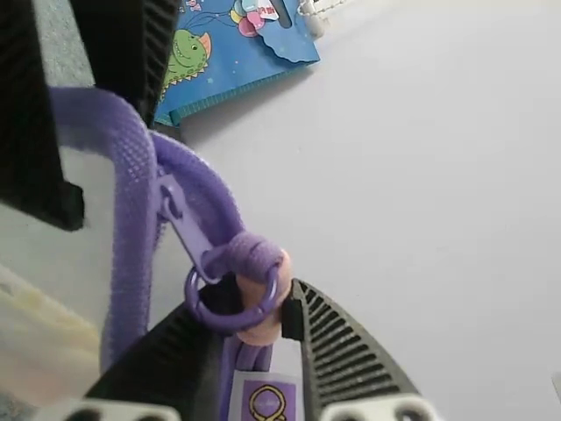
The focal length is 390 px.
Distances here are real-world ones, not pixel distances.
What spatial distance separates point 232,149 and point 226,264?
51.6cm

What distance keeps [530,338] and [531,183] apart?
0.180 metres

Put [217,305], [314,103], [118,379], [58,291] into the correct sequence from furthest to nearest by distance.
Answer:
[314,103] > [58,291] > [217,305] > [118,379]

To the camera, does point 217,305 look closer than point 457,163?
Yes

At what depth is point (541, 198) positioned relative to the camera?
18.52 inches

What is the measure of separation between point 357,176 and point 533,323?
26.9cm

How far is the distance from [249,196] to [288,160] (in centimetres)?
7.9

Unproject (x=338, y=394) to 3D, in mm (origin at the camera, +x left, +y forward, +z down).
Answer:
(-10, 80, 37)

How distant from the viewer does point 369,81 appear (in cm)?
57.1

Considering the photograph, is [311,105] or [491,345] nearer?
[491,345]

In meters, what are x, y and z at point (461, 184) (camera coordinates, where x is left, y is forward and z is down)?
(-0.217, 0.498, -0.033)

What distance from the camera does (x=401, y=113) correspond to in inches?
21.41

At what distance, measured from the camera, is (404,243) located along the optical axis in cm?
50.5

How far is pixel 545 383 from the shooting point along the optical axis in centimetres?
42.9

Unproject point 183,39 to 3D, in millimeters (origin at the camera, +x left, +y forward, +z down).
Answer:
(144, 545, -234)

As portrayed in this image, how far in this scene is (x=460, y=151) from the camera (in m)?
0.508

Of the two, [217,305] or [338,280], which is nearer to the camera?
[217,305]

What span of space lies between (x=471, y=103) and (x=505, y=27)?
12.8cm

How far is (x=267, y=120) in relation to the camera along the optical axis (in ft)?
1.986

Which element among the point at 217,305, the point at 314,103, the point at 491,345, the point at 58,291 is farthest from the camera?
the point at 314,103

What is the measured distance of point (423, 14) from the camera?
0.572 meters

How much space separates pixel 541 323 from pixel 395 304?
6.20 inches

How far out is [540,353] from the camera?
437mm
